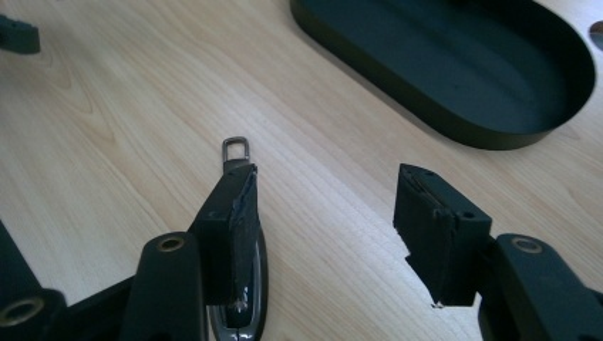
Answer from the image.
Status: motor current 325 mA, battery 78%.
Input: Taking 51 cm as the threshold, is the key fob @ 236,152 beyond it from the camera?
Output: No.
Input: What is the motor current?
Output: The motor current is 325 mA.
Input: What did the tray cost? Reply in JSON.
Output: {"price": null, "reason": "can't tell from the photo"}
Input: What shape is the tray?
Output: A long oval with rounded ends.
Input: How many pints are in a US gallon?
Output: There are 8 pints in a US gallon.
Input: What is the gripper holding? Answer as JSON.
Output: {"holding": null}
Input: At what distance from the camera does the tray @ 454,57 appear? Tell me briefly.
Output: The depth is 29.4 cm.
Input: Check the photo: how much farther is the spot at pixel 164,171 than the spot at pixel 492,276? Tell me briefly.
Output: I'd say 18.6 cm.
